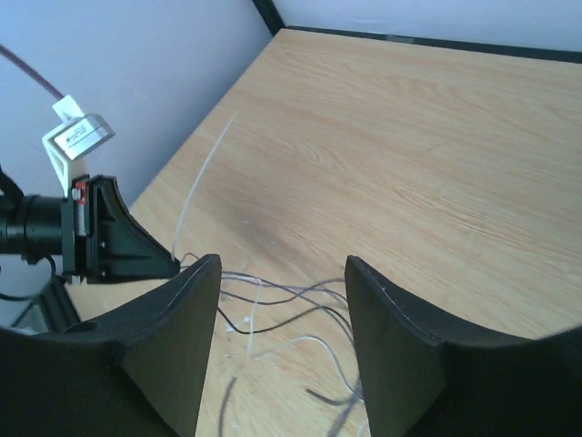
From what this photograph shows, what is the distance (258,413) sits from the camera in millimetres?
406

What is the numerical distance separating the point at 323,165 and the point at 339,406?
32.4 cm

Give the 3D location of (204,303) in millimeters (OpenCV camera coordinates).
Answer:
(-31, 28, 122)

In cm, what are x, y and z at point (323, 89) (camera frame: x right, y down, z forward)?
(5.2, -22.7, 61.8)

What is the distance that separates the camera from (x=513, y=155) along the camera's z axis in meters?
0.411

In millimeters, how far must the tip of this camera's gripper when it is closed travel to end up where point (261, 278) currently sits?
351

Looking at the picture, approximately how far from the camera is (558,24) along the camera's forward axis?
1.442 feet

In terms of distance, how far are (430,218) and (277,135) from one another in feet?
1.014

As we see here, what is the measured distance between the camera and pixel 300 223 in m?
0.507

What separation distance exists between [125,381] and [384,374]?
6.1cm

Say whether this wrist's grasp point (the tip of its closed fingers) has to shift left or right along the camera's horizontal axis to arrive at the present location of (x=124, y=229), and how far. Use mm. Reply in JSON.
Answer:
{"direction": "left", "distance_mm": 158}

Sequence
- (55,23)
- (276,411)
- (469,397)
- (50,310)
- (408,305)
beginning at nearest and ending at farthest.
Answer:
(469,397) < (408,305) < (276,411) < (55,23) < (50,310)

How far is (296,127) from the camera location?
1.991 ft

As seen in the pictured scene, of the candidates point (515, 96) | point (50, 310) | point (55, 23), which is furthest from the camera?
point (50, 310)

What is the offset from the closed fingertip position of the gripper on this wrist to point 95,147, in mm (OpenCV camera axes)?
(-175, -84, 175)

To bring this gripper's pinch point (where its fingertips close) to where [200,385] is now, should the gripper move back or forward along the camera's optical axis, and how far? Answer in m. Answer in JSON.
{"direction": "back", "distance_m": 0.028}

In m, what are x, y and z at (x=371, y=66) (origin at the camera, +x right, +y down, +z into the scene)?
(0.130, -0.256, 0.590)

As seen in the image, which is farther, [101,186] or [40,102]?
[40,102]

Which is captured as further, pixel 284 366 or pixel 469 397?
pixel 284 366

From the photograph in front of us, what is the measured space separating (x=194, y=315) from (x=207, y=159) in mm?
600

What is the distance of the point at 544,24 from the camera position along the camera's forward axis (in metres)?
0.449

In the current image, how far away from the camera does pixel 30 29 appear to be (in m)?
0.557

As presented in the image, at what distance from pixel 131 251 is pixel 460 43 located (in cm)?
54.9

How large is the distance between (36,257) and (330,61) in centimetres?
54.6

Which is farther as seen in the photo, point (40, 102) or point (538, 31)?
point (40, 102)

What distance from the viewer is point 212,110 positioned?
0.753 meters

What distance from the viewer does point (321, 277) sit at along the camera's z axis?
0.452 metres
